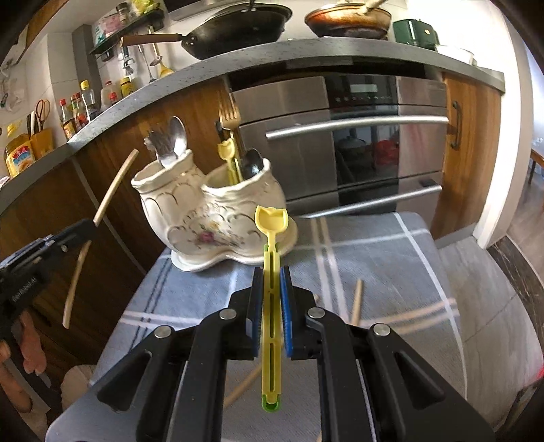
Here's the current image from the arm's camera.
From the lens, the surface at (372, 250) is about 25 cm away.
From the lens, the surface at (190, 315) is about 23 cm away.
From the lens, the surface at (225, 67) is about 31 cm away.
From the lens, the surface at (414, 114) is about 40 cm away.
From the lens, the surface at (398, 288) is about 19 cm away.
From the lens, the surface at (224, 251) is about 27 cm away.
